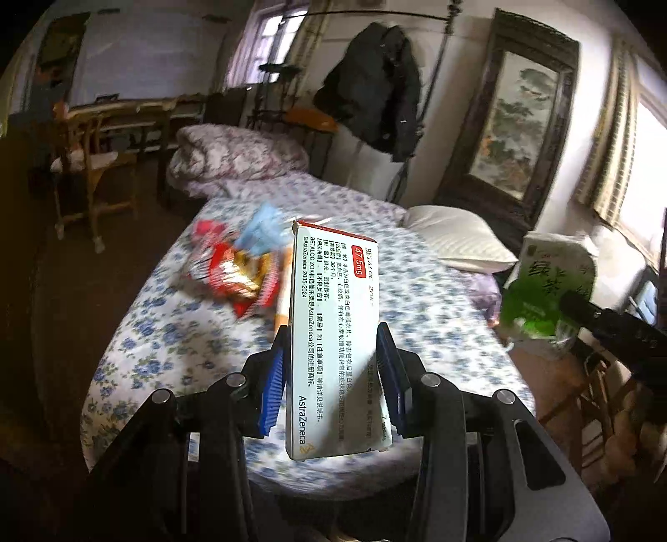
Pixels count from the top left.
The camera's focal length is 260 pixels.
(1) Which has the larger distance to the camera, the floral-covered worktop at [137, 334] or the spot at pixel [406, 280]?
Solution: the spot at pixel [406, 280]
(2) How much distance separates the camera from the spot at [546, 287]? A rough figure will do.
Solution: roughly 16 cm
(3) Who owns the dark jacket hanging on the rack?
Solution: Can't tell from the photo
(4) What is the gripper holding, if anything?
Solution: The gripper is holding a white box with printed text and a red label between its jaws.
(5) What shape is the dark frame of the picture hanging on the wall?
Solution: Rectangular
